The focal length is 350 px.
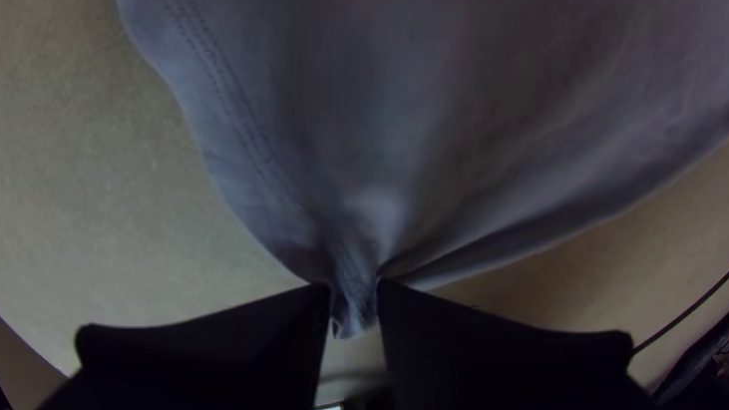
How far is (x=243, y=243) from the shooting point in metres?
0.105

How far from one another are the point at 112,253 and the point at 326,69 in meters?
0.107

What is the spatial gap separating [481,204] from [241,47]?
80 millimetres

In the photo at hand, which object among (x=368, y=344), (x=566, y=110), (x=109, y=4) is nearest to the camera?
(x=109, y=4)

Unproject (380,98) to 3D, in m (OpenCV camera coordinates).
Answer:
(0.004, -0.026, 0.082)

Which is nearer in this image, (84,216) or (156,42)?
(156,42)

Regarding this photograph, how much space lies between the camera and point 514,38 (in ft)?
0.245

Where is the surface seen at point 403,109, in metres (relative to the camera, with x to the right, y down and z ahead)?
(0.010, -0.024, 0.084)

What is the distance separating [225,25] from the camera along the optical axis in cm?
6.9

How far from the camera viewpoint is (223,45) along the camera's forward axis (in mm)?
71

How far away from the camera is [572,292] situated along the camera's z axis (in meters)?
0.137

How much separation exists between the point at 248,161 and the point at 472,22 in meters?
0.067

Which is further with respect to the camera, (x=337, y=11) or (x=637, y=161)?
(x=637, y=161)

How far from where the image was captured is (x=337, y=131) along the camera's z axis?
0.086 meters

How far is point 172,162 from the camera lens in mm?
89

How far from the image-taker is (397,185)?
95 mm

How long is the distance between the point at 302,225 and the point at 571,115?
0.286 feet

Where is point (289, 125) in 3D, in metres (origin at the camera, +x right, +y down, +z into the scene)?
(-0.019, -0.020, 0.084)

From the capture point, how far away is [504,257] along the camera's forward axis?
0.115 metres

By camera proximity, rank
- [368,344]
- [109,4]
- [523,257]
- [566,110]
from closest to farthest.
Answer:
[109,4] < [566,110] < [523,257] < [368,344]

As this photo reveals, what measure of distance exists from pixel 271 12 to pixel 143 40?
3.6 cm

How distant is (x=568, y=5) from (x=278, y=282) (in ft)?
0.408

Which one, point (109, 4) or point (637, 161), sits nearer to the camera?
point (109, 4)
